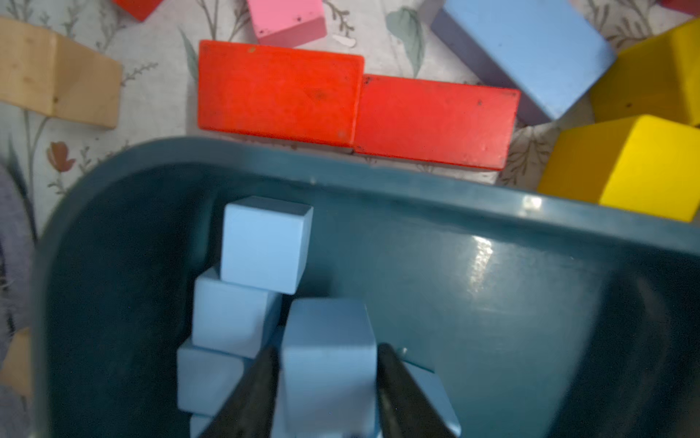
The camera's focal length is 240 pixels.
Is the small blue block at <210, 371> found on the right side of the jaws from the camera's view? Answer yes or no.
No.
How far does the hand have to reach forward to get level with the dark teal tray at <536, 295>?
It's 2.2 cm.
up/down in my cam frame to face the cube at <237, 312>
The gripper should go up.
